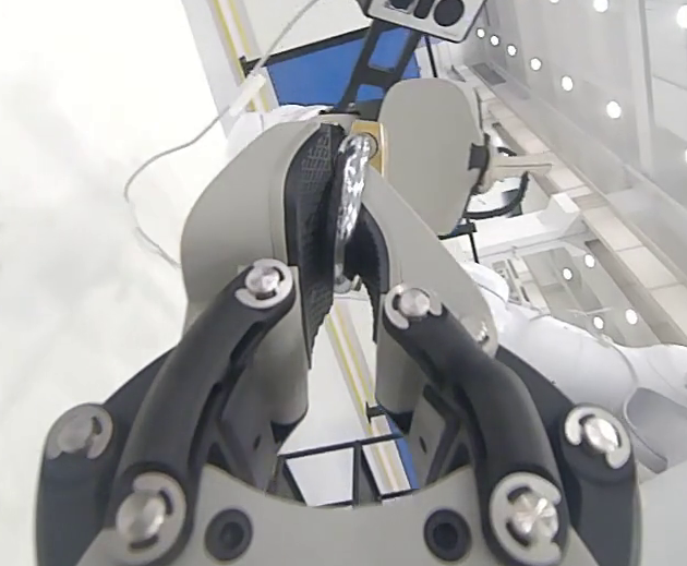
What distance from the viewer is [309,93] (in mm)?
3066

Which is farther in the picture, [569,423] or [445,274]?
[445,274]

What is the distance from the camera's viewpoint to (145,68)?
499 mm

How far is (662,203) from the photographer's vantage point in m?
5.451

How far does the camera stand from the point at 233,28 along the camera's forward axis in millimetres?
2833

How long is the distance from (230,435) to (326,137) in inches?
2.59

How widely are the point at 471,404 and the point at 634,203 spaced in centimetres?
665.4

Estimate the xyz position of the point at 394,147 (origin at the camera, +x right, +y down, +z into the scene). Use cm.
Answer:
(2.0, -5.2, 19.8)

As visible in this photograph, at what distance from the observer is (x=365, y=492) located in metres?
2.286

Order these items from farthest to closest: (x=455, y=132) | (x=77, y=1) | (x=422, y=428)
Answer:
(x=77, y=1) → (x=455, y=132) → (x=422, y=428)

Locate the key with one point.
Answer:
(515, 166)

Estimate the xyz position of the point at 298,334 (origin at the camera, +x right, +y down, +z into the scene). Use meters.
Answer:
(-0.008, 0.009, 0.094)

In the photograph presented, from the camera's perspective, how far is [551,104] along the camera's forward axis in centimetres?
651.2

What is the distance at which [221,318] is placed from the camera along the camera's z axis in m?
0.088

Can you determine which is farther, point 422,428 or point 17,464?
point 17,464

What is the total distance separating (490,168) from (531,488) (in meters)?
0.131

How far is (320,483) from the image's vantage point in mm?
3011
